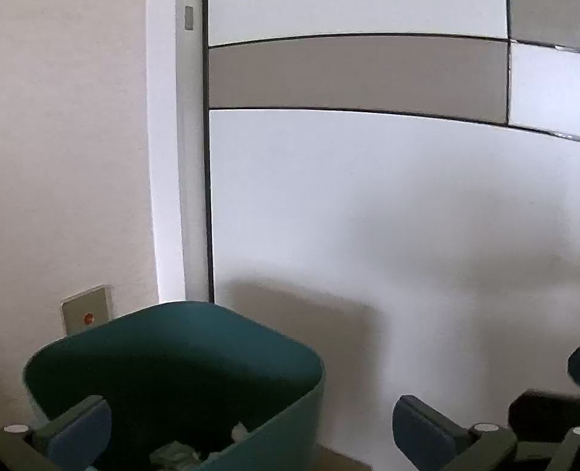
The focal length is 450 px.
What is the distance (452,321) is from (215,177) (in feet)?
1.326

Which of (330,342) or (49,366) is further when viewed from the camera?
(330,342)

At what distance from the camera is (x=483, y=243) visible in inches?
18.84

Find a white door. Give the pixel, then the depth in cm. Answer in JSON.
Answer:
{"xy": [439, 221], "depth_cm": 50.5}

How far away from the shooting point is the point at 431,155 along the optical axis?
19.35 inches

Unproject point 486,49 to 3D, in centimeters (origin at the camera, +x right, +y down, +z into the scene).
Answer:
(21.5, -20.8, 42.5)

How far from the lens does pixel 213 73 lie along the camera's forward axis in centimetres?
63.0

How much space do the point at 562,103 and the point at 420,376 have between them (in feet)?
1.272

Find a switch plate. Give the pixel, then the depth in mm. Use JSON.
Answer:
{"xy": [86, 309], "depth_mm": 585}

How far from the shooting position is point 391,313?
0.569 metres

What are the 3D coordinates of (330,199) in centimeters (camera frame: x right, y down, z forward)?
(5.3, -4.8, 58.1)

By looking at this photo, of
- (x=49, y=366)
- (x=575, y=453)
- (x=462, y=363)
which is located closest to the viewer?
(x=575, y=453)

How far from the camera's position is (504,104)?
16.93 inches

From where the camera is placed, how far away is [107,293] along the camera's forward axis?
61.5 centimetres

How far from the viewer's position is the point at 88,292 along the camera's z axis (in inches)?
23.03

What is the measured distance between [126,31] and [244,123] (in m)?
0.218

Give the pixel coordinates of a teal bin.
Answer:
(197, 373)

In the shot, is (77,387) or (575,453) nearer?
(575,453)

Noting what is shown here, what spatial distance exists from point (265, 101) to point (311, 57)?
3.70 inches

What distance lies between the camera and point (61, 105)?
0.498m
